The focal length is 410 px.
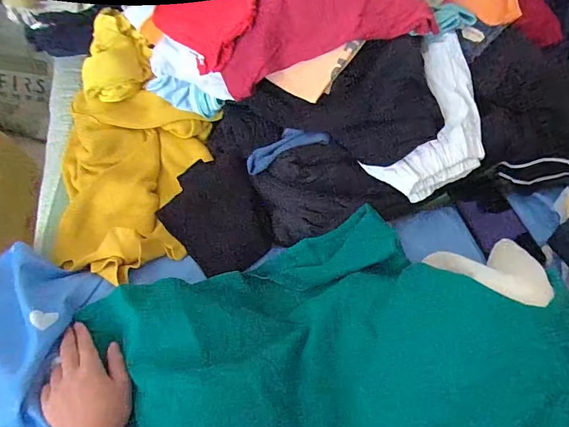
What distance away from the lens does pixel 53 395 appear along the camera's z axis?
1.515 ft

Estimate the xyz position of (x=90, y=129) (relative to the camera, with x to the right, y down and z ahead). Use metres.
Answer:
(-0.339, -0.147, 0.729)

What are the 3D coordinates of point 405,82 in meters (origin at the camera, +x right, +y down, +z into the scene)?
(0.165, -0.179, 0.565)

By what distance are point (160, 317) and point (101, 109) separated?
17.10 inches

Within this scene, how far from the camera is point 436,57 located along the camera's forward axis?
1.874 ft

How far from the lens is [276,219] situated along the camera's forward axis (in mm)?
626

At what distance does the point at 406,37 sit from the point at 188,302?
0.46 meters

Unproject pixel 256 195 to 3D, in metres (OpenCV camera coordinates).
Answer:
(-0.043, -0.028, 0.641)

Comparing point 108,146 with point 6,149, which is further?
point 6,149

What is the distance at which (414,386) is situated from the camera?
42.2 centimetres

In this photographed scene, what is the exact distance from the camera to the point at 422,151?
56.6cm

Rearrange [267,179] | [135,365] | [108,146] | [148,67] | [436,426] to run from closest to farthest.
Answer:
[436,426] < [135,365] < [267,179] < [108,146] < [148,67]

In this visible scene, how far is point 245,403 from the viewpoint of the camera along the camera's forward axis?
0.43 m

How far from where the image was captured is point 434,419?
401 mm

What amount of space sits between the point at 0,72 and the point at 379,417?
1.37 meters

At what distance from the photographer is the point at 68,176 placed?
2.331 ft

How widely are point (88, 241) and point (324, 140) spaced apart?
396mm

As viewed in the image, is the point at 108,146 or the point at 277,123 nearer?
the point at 277,123

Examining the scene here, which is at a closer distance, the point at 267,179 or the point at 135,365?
the point at 135,365

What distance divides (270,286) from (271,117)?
257 mm

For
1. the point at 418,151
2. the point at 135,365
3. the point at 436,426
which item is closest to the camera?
the point at 436,426

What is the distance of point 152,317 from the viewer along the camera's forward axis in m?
0.52

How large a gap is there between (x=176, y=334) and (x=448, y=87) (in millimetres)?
481
